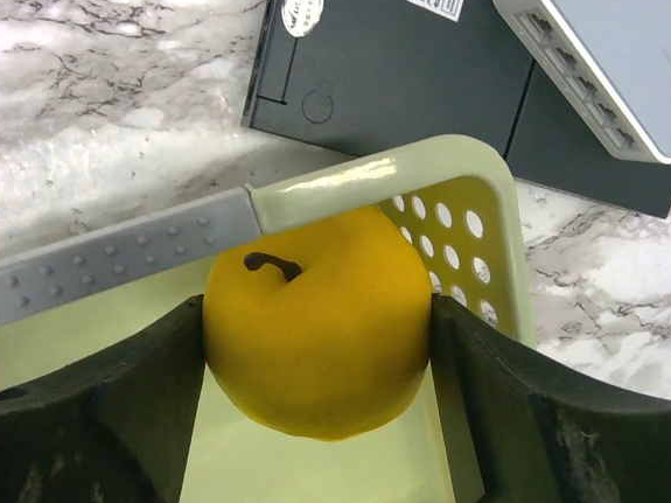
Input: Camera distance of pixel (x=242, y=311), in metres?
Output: 0.122 m
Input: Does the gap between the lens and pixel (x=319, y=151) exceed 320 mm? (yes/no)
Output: no
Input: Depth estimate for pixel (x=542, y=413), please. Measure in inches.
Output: 2.5 in
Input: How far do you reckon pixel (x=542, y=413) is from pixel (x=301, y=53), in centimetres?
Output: 12.9 cm
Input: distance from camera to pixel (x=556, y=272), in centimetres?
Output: 23.7 cm
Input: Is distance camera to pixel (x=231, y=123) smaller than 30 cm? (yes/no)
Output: yes
